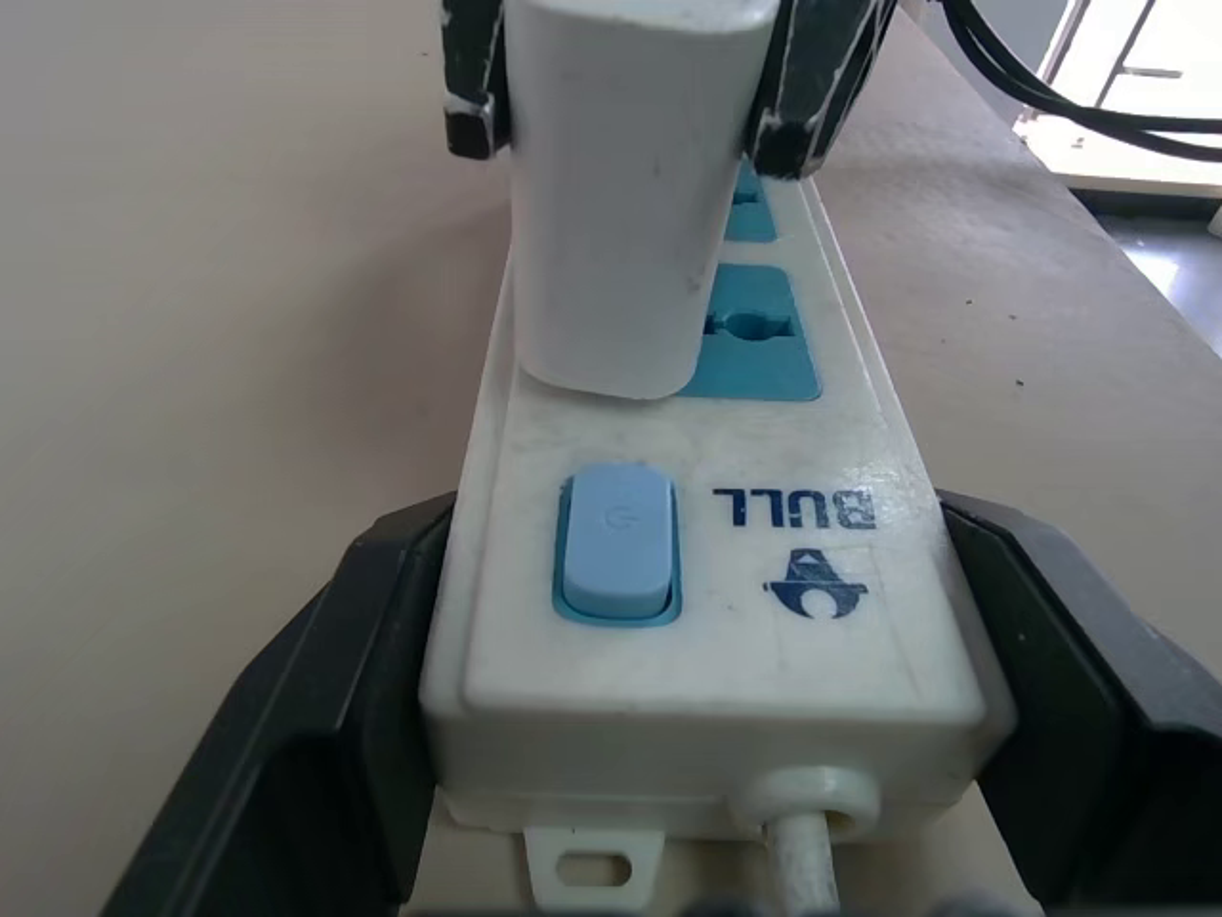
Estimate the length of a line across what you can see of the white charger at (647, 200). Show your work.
Physical size ≈ 2.2 cm
Edge pixels: (512, 200), (730, 200)
Apparent size = 730 − 512 = 218 px
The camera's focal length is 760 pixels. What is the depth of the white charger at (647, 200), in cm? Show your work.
Depth = focal length × physical size ÷ apparent size = 760 × 2.2 ÷ 218 = 7.7 cm
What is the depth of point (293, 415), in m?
0.128
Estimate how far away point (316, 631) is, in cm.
7.1
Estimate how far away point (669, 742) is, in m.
0.073
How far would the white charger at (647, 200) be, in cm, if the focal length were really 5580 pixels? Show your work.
Depth = focal length × physical size ÷ apparent size = 5580 × 2.2 ÷ 218 = 56.3 cm
